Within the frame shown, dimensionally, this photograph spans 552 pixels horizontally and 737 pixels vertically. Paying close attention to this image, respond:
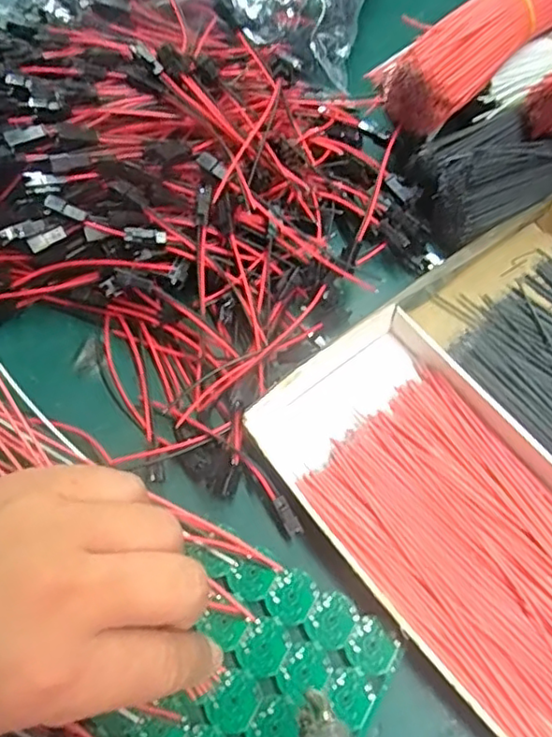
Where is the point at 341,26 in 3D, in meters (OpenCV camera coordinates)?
(0.038, -0.198, 0.363)

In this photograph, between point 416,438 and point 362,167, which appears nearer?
point 416,438

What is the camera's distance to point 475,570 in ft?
0.811

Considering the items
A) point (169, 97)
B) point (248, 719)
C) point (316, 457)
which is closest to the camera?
point (248, 719)

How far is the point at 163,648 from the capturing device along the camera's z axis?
0.191m

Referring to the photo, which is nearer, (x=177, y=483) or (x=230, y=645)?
(x=230, y=645)

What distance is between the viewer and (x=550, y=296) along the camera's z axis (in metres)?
0.301

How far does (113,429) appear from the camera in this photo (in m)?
0.288

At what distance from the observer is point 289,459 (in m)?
0.264

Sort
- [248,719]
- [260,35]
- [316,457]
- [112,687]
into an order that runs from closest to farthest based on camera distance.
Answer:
[112,687] → [248,719] → [316,457] → [260,35]

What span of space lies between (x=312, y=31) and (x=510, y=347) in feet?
0.707

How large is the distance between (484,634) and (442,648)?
18 millimetres

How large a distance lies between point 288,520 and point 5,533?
0.117m

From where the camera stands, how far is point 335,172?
32.1cm

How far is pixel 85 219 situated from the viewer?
0.292 meters

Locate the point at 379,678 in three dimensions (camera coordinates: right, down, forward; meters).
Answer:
(0.040, 0.121, 0.232)

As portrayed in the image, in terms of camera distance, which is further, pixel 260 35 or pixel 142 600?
pixel 260 35

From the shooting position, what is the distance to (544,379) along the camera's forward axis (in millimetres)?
278

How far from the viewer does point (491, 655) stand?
232 millimetres

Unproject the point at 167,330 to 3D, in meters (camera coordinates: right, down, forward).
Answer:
(-0.052, -0.018, 0.299)

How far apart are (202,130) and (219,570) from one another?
20.9 cm

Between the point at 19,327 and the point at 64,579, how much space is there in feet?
0.570
